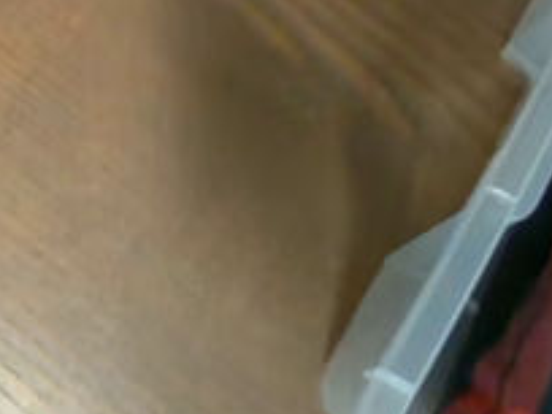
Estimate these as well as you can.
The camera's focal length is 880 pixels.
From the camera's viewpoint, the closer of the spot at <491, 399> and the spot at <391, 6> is the spot at <491, 399>.
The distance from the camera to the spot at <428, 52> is 379mm.
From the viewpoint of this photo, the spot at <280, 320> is 355mm away.
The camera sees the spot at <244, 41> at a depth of 365mm.
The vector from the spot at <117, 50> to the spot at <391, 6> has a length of 120mm.
